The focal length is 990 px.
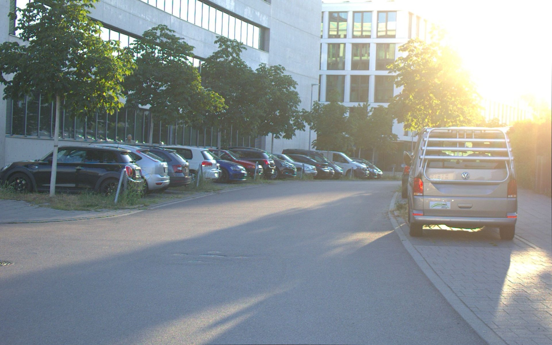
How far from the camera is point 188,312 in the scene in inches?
367

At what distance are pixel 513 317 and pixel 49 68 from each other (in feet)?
53.8

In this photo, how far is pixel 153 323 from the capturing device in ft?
28.7

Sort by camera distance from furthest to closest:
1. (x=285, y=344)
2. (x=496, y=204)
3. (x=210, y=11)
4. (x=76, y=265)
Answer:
(x=210, y=11) → (x=496, y=204) → (x=76, y=265) → (x=285, y=344)

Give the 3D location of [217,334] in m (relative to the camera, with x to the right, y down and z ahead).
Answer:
(-0.48, 1.39, 8.32)

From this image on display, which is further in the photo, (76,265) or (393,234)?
(393,234)

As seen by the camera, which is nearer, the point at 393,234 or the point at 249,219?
the point at 393,234

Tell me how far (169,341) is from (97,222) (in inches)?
493

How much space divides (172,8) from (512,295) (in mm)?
43855

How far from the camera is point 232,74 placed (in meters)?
44.2

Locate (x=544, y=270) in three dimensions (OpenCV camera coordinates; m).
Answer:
(3.63, 1.36, 13.25)

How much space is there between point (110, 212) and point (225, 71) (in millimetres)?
21845

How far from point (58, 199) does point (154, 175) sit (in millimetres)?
4659

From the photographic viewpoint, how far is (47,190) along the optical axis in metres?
25.7

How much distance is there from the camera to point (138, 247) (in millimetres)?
15127

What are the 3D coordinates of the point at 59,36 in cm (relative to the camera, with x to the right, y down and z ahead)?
(-533, -326, 2439)

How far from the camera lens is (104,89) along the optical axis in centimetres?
2429

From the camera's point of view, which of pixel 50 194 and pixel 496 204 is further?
pixel 50 194

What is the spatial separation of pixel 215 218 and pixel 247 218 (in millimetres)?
720

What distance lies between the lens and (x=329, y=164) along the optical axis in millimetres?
58533

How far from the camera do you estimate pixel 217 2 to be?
2354 inches

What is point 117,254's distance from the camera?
1420 cm

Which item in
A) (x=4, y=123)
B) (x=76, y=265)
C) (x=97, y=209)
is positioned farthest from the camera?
(x=4, y=123)
